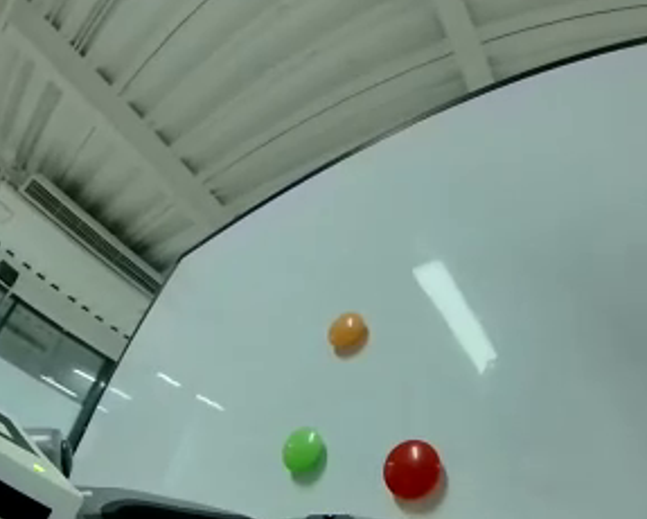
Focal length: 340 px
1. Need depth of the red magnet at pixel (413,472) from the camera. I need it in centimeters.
13.6 centimeters, roughly.
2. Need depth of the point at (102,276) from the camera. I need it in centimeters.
256.5 centimeters, roughly.
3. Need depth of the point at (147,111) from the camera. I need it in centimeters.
184.9 centimeters, roughly.
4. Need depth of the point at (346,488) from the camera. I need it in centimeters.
16.2 centimeters, roughly.
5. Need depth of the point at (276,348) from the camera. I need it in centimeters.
29.9 centimeters, roughly.
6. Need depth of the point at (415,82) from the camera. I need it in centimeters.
146.2 centimeters, roughly.
